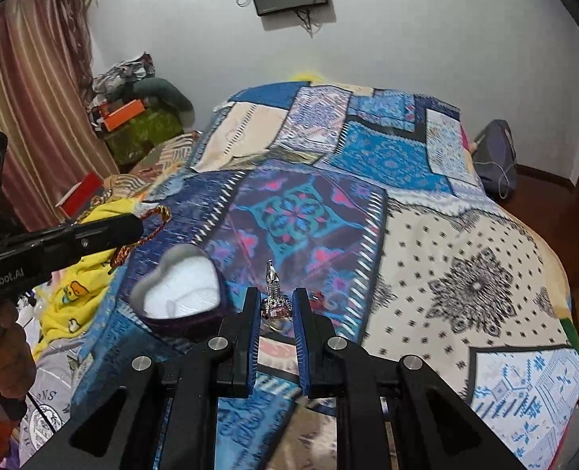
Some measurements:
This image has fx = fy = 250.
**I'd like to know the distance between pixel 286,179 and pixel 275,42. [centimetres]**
Around 129 centimetres, point to point.

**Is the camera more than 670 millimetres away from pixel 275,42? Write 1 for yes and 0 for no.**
1

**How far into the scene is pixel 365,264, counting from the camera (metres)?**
Approximately 0.25 metres.

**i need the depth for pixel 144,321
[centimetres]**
That's 19 centimetres.

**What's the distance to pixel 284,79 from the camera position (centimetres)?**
128 centimetres.

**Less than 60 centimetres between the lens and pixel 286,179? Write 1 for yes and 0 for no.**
1

